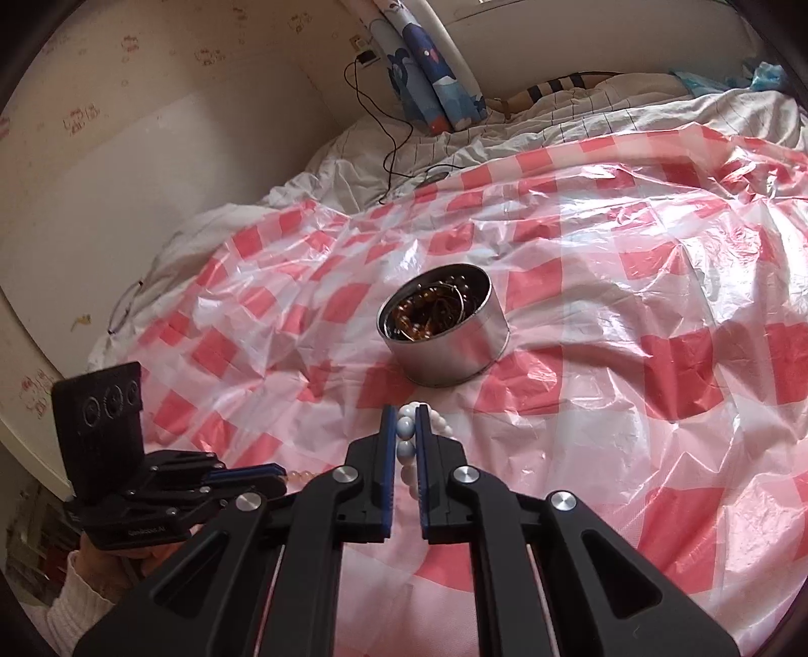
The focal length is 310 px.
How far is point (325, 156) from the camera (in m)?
0.775
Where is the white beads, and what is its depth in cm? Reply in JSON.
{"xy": [404, 430], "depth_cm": 11.5}
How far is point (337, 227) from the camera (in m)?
0.639
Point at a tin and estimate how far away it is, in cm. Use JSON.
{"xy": [445, 339], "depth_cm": 20.5}
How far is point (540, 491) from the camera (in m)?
0.137
